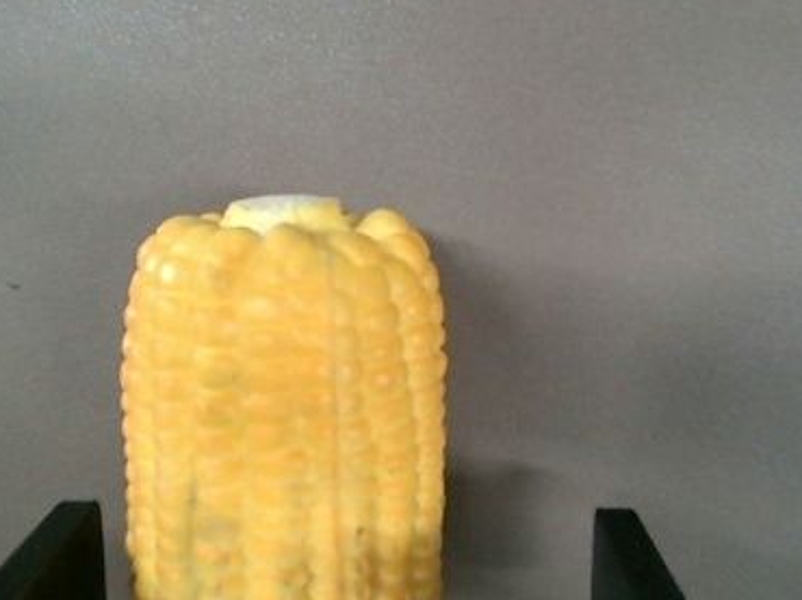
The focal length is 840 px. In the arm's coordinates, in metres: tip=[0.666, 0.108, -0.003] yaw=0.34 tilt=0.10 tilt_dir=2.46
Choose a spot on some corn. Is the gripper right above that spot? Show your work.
Corn: pixel (282, 349)
Spot straight below the gripper: (355, 527)
Error right in the image ≈ -0.005 m
Error up in the image ≈ 0.043 m
Image right, in the arm's axes = (cos(yaw), sin(yaw)) = (cos(0.34), sin(0.34)) = (0.943, 0.333)
Image up, in the arm's axes = (-sin(yaw), cos(yaw)) = (-0.333, 0.943)
Move = error right * image right + error up * image up = -0.005 * (0.943, 0.333) + 0.043 * (-0.333, 0.943) = (-0.019, 0.039) m
Goal = tip + move = (0.666, 0.108) + (-0.019, 0.039) = (0.647, 0.147) m
Distance to move = sqrt((-0.019)^2 + 0.039^2) = 0.043 m
Lined up (within 0.02 m)? 0.043 >= 0.02, so no
